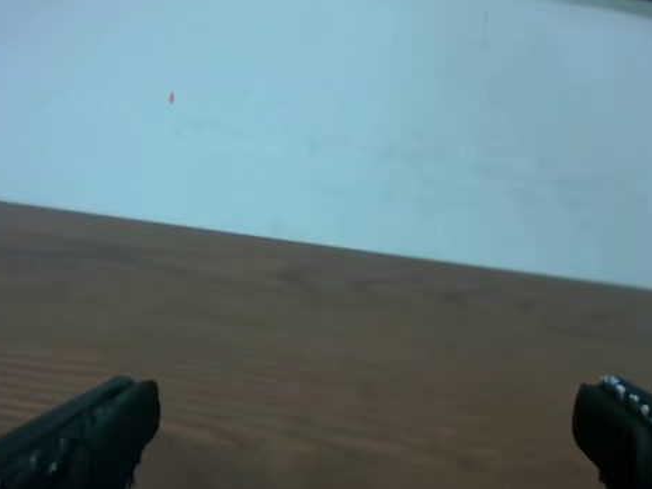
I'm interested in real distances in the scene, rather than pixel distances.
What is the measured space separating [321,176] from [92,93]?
287 mm

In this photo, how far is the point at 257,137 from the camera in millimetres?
568

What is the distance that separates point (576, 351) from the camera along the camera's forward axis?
477 millimetres

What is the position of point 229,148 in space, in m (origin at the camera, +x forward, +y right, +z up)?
(0.577, -0.117, 0.119)

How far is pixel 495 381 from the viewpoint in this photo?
41.8 cm

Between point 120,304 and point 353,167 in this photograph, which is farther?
point 353,167

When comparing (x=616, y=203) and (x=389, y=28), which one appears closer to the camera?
(x=389, y=28)

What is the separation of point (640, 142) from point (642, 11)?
157mm

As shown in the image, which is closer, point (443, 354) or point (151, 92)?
point (443, 354)

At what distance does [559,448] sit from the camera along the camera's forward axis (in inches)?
13.80

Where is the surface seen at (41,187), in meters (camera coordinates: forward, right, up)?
(0.621, -0.364, 0.073)

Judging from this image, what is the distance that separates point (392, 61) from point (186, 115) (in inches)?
10.07

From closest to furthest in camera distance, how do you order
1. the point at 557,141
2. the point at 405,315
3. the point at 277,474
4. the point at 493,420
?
the point at 277,474 < the point at 493,420 < the point at 405,315 < the point at 557,141

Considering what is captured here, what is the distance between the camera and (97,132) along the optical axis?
0.586 metres

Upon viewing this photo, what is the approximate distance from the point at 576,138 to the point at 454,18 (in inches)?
8.55

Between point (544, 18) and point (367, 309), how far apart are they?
15.53 inches

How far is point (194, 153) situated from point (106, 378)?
0.303 m

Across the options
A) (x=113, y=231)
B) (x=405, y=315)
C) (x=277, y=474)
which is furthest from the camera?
(x=113, y=231)

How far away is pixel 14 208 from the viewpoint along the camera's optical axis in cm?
62.3

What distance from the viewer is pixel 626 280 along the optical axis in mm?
641

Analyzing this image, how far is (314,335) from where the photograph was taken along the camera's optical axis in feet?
1.483

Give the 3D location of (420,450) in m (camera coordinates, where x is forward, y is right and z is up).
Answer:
(0.338, 0.072, -0.155)

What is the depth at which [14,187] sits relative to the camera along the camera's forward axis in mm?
623
